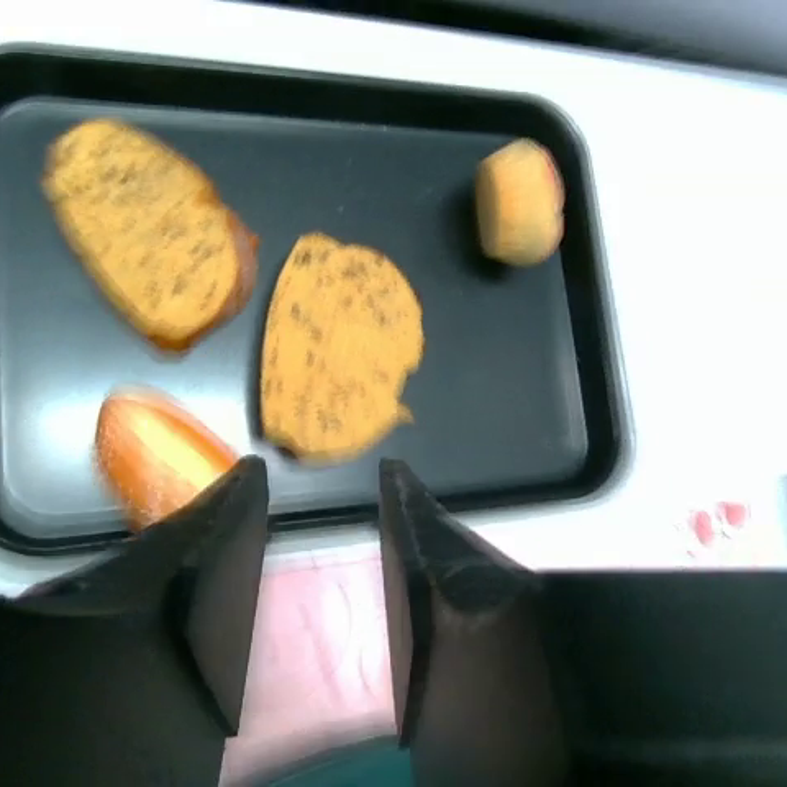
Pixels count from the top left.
### need width of the small bun at x=518, y=189
My estimate is 1.8 inches.

### How long is the small bun at x=518, y=189, as best you can tell?
About 2.6 inches, I think.

### Next, the distance between the black tray at x=354, y=159 and the small bun at x=518, y=189.
I get 3.6 inches.

### i need the depth for the black tray
The camera is 14.2 inches from the black tray.

### What is the depth value of the small bun at x=518, y=189?
It's 13.2 inches away.

